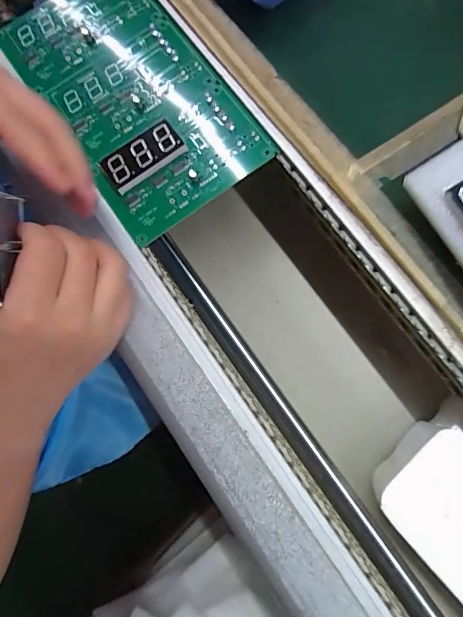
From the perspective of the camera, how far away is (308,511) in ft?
0.840

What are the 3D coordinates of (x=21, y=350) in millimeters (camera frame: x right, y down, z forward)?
(-108, 21, 225)

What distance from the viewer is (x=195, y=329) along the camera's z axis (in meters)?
0.287

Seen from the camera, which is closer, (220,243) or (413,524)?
(413,524)

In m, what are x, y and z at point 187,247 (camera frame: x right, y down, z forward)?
(-0.042, -0.058, 0.397)

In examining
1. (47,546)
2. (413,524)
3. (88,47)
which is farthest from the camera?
(47,546)

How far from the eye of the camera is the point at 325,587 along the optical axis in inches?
9.62

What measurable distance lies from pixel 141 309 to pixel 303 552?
7.05 inches

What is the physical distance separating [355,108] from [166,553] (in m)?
0.657

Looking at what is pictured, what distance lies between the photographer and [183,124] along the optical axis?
31.3 cm

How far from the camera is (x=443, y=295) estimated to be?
0.260 meters

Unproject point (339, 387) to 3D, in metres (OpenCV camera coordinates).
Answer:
(0.099, 0.072, 0.378)

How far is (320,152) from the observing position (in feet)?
0.933

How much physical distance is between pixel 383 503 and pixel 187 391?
0.543 feet

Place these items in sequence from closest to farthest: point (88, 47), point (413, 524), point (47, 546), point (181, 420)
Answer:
1. point (181, 420)
2. point (413, 524)
3. point (88, 47)
4. point (47, 546)

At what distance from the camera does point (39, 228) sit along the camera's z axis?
0.236 meters

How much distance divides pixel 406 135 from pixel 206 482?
0.877 ft

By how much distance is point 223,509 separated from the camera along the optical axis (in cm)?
26.0

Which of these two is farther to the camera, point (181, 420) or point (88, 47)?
point (88, 47)

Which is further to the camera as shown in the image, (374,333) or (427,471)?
(374,333)

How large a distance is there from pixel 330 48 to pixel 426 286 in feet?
0.729

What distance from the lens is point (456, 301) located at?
0.846 feet

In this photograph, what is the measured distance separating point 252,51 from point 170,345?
0.738 feet
